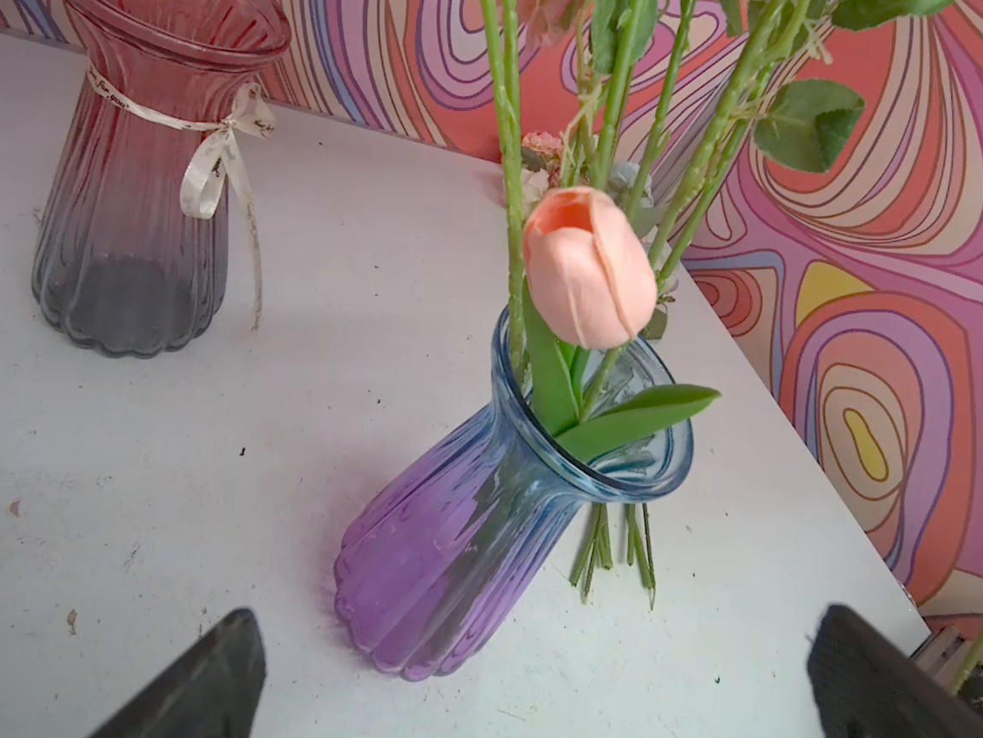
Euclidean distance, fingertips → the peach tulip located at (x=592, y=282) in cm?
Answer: 8.0
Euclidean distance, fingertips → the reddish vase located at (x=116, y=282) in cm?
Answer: 34.4
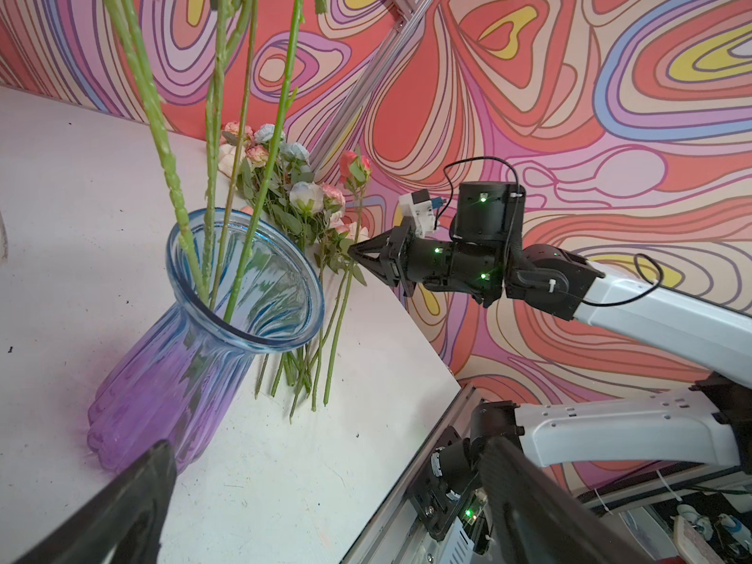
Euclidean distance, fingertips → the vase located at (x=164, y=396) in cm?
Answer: 16.5
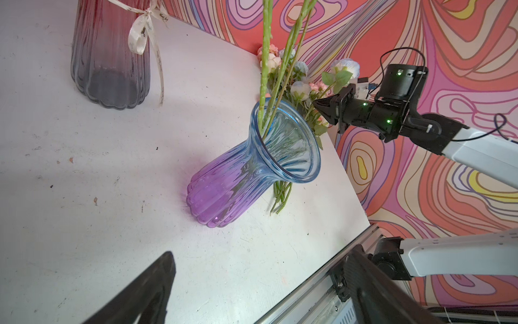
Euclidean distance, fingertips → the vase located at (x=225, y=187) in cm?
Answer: 15.9
